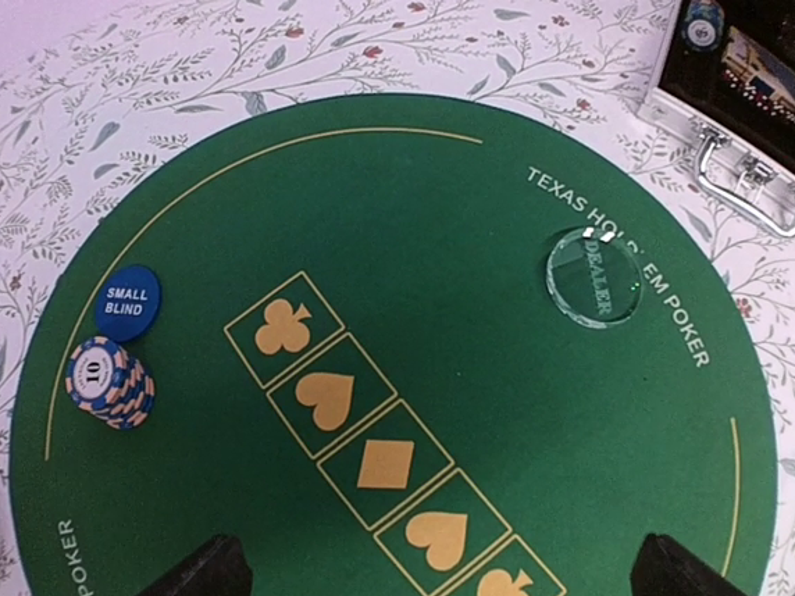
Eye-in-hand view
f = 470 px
> Consider two statements: the blue small-blind disc is to the right of the case handle, and the blue small-blind disc is to the left of the case handle. Which statement holds, the second claim or the first claim?
the second claim
> Suppose the blue small-blind disc stays put and the case handle is blown away from it. Would the case handle drift to the right in the photo?
yes
